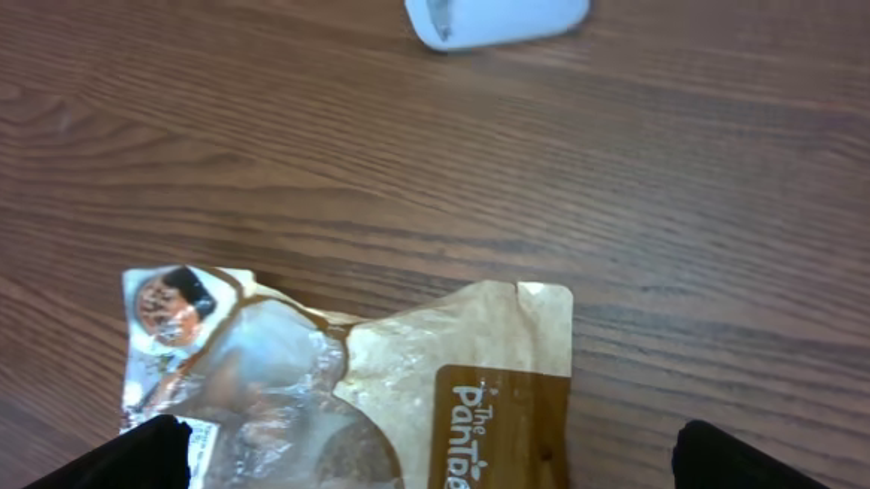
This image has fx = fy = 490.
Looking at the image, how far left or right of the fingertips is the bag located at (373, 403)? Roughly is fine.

3 centimetres left, more or less.

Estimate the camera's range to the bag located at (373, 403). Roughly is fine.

Close to 21 centimetres.

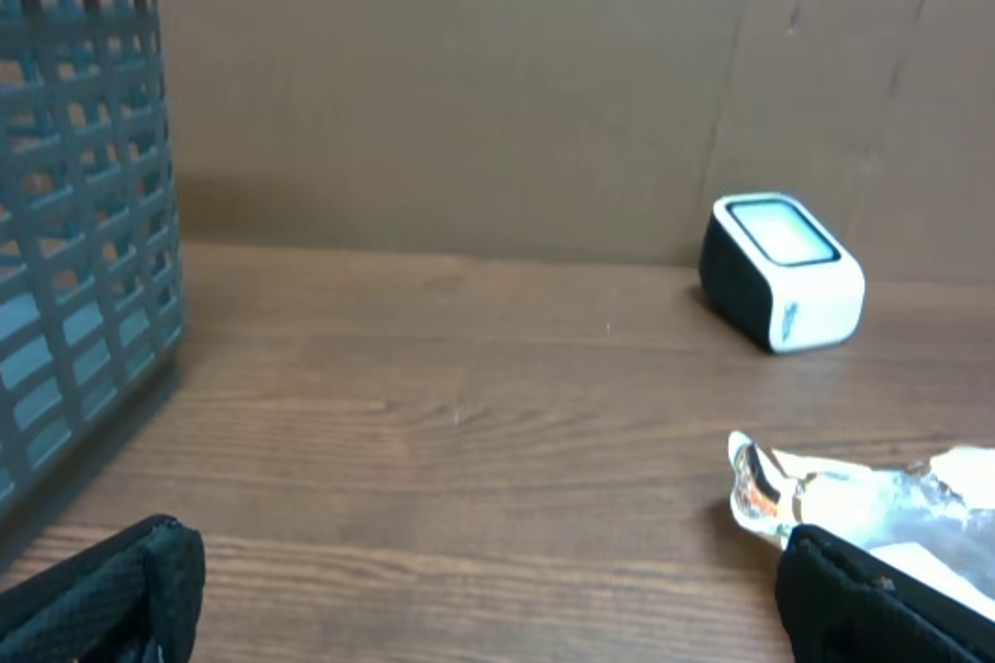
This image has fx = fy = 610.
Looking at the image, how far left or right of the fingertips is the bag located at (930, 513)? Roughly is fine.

22 centimetres right, more or less.

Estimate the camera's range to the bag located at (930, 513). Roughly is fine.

Close to 30 centimetres.

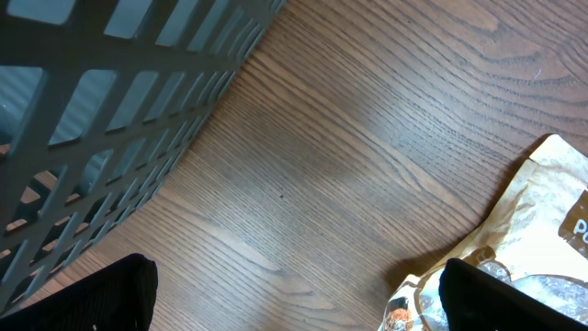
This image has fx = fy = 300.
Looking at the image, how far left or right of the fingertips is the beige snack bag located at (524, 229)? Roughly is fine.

18 centimetres right, more or less.

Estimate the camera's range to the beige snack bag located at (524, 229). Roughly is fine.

Close to 23 centimetres.

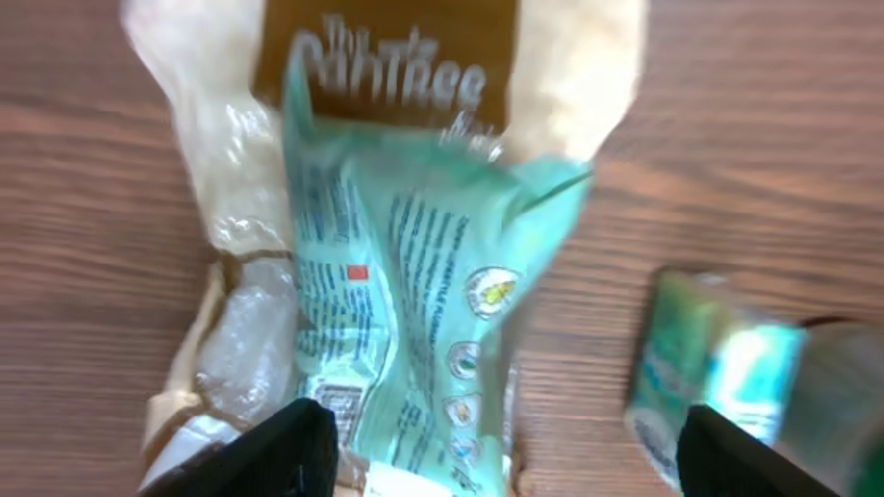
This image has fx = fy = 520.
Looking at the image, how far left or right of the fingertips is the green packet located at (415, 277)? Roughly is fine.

2 centimetres left, more or less.

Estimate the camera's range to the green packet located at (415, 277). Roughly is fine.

Close to 12 centimetres.

